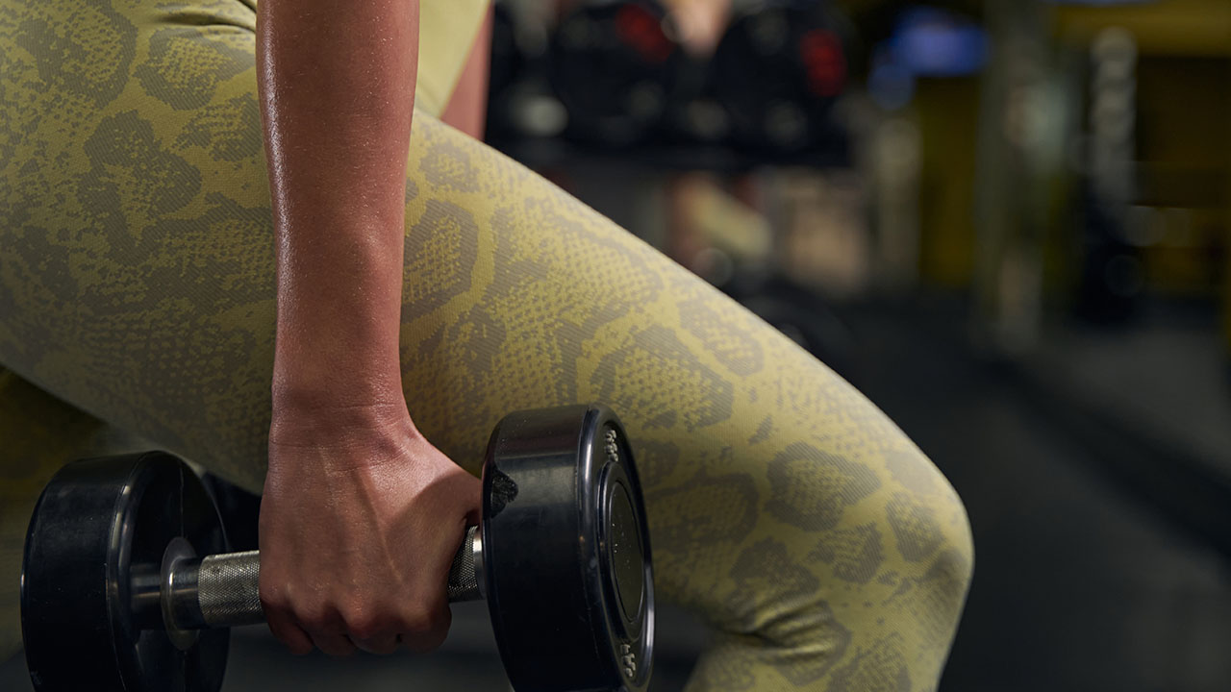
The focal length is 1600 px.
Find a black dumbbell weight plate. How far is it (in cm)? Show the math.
Location: (110, 578)
Edge pixels: (105, 691), (124, 457)
Size in the image = √((124 - 105)² + (691 - 457)²) = 235 px
Physical size ≈ 10.4 cm
Distance = focal length × physical size / size in the image = 1600 × 10.4 / 235 = 70.8 cm
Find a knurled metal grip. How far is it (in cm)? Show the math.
Location: (241, 587)
Edge pixels: (172, 595), (478, 570)
Size in the image = √((478 - 172)² + (595 - 570)²) = 307 px
Physical size ≈ 13.7 cm
Distance = focal length × physical size / size in the image = 1600 × 13.7 / 307 = 71.4 cm
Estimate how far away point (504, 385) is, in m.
0.76
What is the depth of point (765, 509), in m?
0.76
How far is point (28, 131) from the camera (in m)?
0.75
